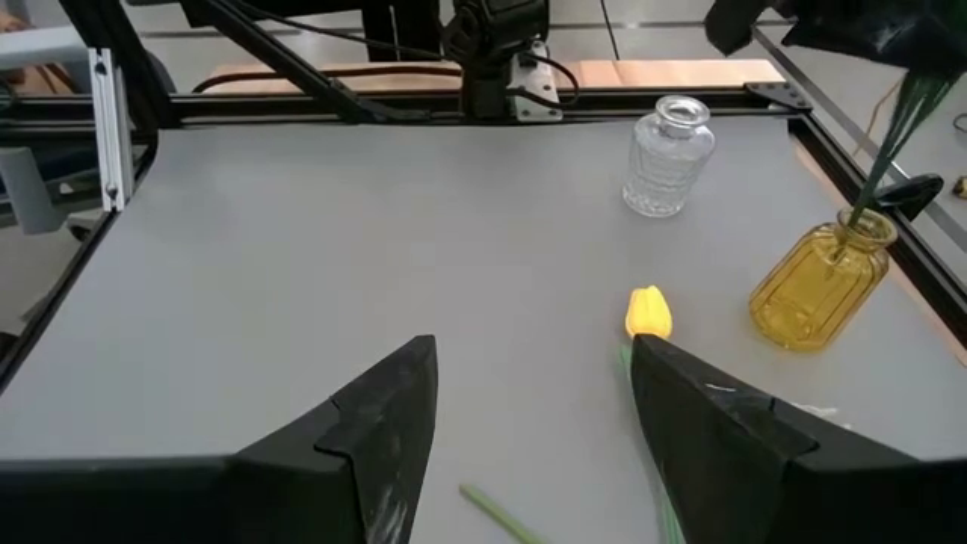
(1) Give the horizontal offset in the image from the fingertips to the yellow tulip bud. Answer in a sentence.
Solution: In the left-right direction, the yellow tulip bud is displaced from the claw by 0.108 m right.
